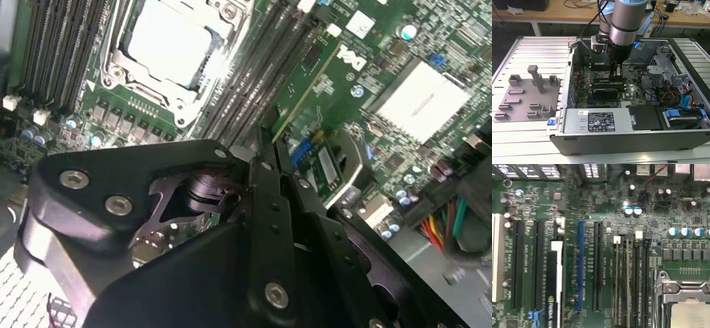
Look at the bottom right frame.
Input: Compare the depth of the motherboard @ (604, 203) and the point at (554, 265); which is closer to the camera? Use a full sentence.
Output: Out of the motherboard @ (604, 203) and the point at (554, 265), closest to the camera is the point at (554, 265).
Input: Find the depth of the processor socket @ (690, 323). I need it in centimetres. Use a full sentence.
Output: From the viewpoint of this photo, the processor socket @ (690, 323) is 21.2 cm away.
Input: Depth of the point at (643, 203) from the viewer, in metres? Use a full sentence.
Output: Seen from the camera, the point at (643, 203) lies at a depth of 0.229 m.
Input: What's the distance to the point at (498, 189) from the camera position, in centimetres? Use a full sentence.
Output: The point at (498, 189) appears at a camera distance of 23.6 cm.
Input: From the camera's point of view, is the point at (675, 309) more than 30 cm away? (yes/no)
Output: No
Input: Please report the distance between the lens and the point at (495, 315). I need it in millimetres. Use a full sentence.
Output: Looking through the camera, the point at (495, 315) is about 227 mm away.
